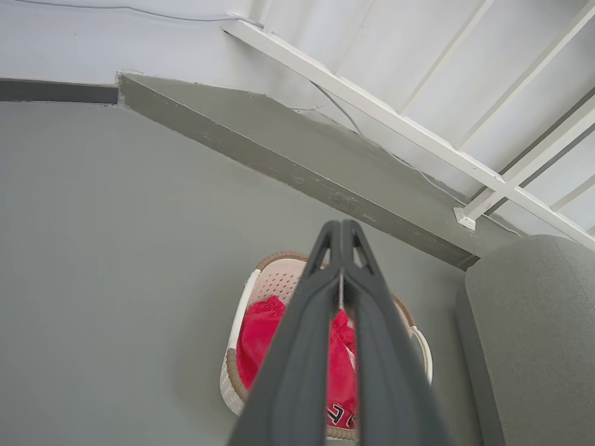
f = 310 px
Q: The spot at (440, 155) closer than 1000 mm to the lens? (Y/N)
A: Y
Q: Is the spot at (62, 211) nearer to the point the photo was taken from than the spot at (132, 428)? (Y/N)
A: N
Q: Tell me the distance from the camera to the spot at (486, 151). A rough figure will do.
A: Approximately 986 mm
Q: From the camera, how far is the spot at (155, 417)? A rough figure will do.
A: Approximately 409 mm
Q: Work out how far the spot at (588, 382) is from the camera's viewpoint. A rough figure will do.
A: Approximately 387 mm
